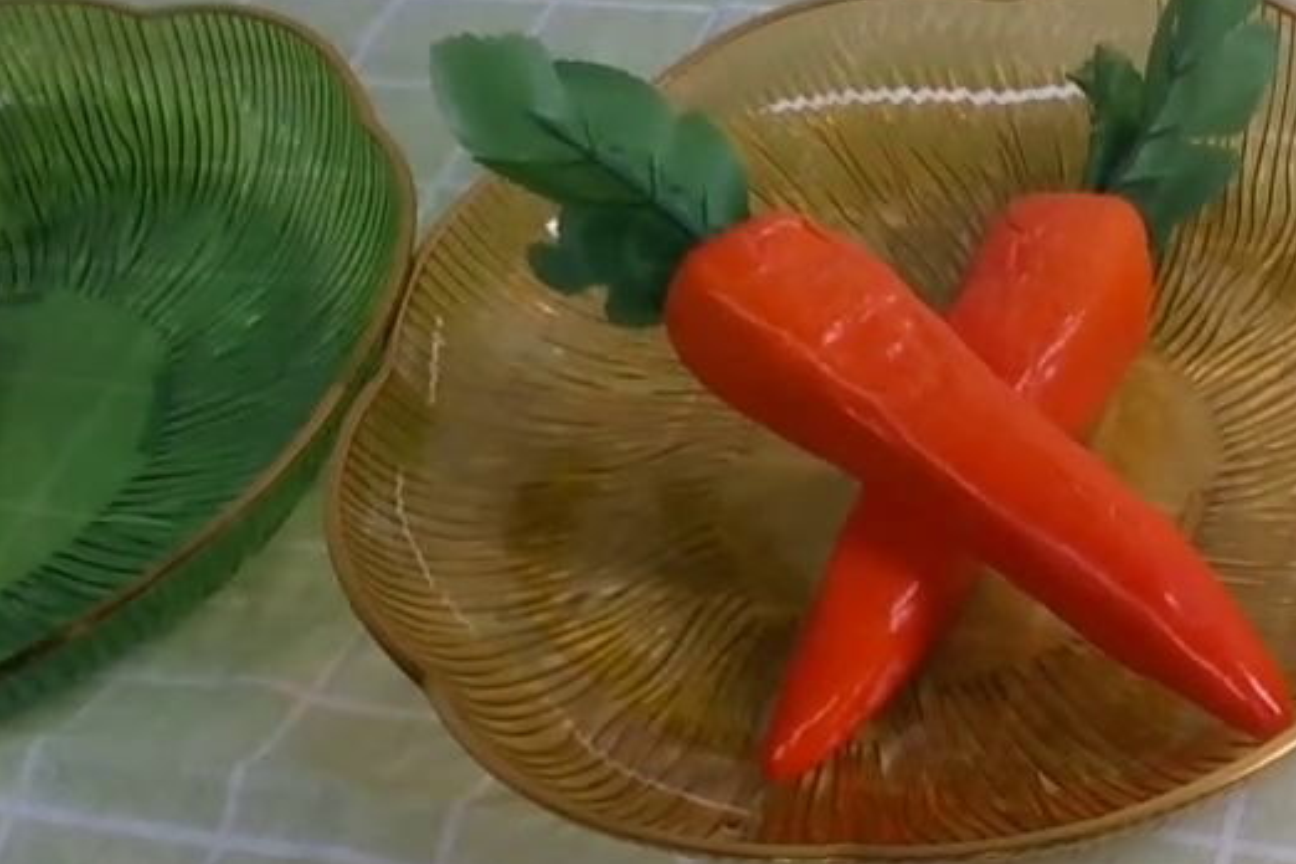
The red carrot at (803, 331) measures 4 cm across.
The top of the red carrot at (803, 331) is 10 cm above the table.
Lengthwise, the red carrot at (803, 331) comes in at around 19 cm.
